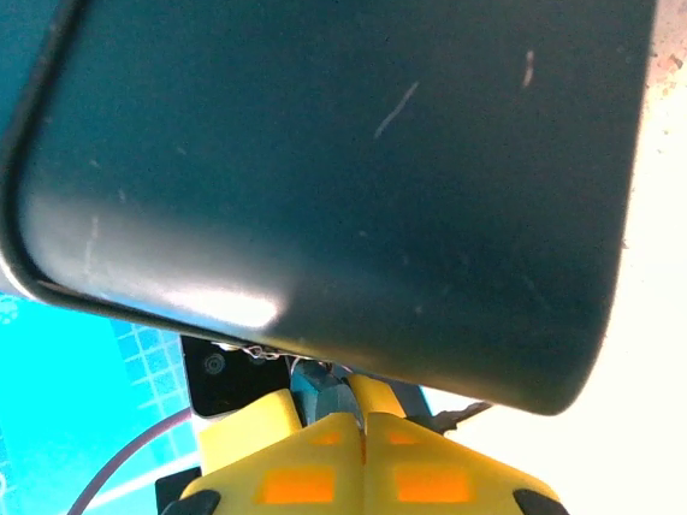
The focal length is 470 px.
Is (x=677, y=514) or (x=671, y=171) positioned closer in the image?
(x=671, y=171)

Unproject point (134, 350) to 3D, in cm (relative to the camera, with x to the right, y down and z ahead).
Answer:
(-32.7, 14.6, 74.1)

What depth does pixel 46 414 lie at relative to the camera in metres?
0.710

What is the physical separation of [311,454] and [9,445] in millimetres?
828

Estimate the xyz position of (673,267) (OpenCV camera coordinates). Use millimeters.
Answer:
(111, 3, 153)

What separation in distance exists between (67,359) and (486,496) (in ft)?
2.667

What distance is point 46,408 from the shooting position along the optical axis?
0.712 m

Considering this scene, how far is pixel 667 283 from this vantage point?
159 millimetres

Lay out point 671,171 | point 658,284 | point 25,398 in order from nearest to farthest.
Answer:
point 671,171 → point 658,284 → point 25,398

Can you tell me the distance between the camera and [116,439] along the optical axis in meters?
0.709

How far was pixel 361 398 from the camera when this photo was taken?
114mm

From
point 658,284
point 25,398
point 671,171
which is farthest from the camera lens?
point 25,398

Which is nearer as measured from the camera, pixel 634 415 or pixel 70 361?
pixel 634 415

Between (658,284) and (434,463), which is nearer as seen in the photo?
(434,463)

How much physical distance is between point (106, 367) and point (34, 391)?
0.354 ft

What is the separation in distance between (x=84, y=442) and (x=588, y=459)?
708 millimetres

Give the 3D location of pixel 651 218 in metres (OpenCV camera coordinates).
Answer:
(0.104, -0.013, 0.155)

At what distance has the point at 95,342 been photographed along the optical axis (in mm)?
740

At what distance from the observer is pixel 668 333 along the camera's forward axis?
0.167 m

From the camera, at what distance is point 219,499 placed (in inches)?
2.44

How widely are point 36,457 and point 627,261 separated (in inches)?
32.26

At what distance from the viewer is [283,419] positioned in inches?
4.35

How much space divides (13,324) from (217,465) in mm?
787
